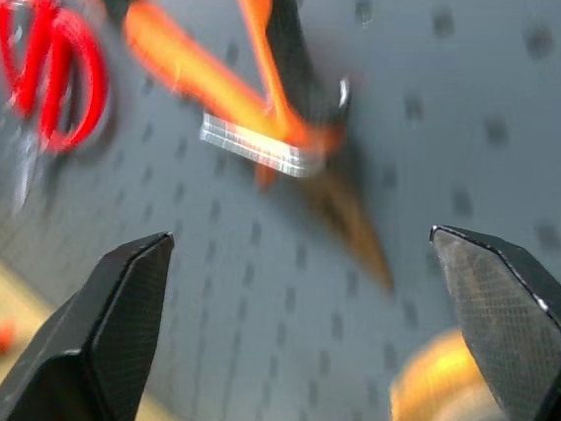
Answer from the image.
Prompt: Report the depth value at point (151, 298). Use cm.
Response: The depth is 8.6 centimeters.

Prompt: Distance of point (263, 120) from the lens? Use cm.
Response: The depth is 11.8 centimeters.

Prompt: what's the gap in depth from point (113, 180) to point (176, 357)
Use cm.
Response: Looks like 3.6 centimeters.

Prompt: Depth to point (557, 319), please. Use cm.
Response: About 6.5 centimeters.

